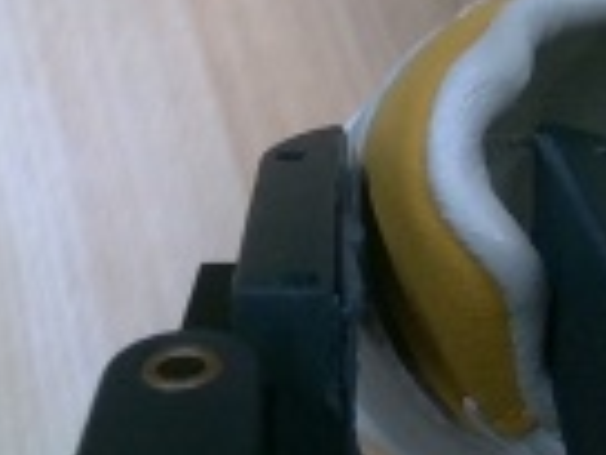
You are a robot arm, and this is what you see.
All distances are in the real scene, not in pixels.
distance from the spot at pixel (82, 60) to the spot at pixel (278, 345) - 4.2 inches
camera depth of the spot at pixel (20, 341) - 6.3 inches
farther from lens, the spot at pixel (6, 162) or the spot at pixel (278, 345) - the spot at pixel (6, 162)
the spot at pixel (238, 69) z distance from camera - 6.6 inches
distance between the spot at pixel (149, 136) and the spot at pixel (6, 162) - 1.0 inches
